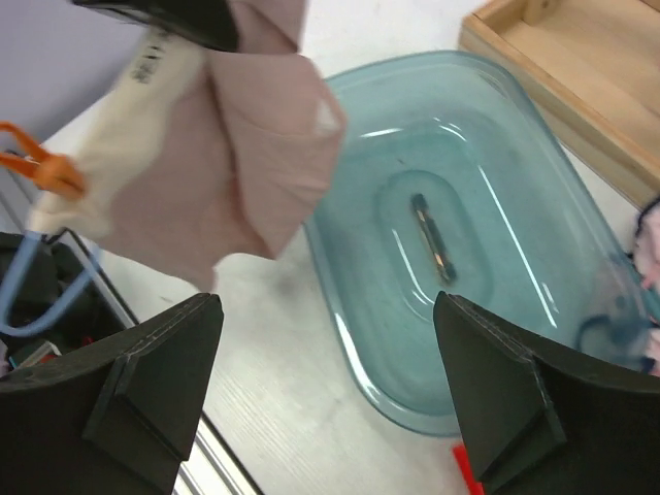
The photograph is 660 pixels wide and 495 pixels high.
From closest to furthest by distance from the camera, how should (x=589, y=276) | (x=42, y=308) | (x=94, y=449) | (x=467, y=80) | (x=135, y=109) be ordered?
1. (x=94, y=449)
2. (x=135, y=109)
3. (x=42, y=308)
4. (x=589, y=276)
5. (x=467, y=80)

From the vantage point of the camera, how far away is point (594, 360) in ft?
0.273

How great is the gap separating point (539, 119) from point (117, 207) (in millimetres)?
382

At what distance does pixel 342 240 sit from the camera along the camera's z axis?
452 mm

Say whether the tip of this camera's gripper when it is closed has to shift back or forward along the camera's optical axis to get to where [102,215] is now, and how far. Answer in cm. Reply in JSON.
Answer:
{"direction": "forward", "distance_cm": 6.9}

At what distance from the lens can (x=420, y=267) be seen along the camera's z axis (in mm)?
429

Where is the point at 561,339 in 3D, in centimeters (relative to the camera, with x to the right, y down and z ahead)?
(22.5, 9.0, 38.7)

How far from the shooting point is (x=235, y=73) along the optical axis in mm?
244

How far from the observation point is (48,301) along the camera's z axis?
357 mm

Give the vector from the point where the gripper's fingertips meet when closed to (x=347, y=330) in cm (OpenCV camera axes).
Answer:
(1.8, 4.9, 17.9)

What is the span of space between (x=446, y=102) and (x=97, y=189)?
1.295 ft

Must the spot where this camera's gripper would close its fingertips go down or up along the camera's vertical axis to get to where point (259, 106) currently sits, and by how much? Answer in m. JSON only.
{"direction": "up", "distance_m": 0.108}

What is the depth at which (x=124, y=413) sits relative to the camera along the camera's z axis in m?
0.080

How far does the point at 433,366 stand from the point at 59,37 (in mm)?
591

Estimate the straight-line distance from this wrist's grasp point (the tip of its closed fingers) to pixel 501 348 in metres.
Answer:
0.071

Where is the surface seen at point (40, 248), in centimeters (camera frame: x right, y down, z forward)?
(-26.8, 0.2, 37.5)

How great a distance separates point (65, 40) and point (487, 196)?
1.819 ft

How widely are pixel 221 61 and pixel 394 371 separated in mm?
309

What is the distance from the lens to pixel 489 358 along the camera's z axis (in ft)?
0.330

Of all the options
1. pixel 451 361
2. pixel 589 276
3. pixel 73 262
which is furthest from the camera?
pixel 73 262

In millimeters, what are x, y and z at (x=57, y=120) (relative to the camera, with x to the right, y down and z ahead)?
(-384, -179, 570)

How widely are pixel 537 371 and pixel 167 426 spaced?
0.286 feet

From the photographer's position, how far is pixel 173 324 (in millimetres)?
107

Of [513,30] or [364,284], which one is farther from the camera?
[513,30]

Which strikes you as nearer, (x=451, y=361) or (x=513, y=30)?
(x=451, y=361)

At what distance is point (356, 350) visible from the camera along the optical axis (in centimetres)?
32.4

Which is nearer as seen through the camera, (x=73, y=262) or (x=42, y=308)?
(x=42, y=308)
